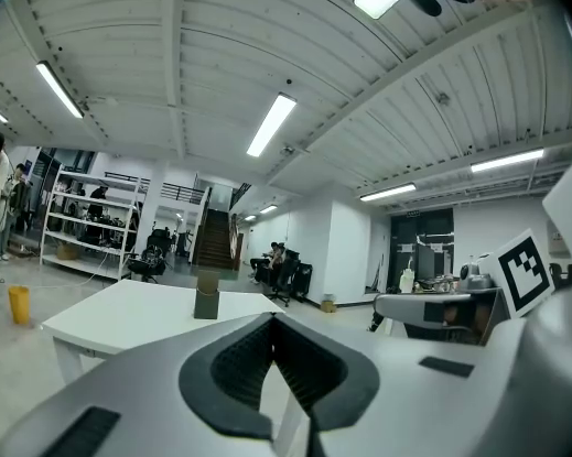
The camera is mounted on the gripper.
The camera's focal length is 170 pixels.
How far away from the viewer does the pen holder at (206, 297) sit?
0.50 meters.
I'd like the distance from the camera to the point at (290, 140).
2.53 meters.
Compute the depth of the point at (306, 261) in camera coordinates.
3.92 meters.
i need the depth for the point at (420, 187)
3.22 meters.
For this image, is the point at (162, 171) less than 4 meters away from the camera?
Yes.
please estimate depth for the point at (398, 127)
1.87 meters.
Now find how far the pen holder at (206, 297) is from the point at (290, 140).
2.65 meters.
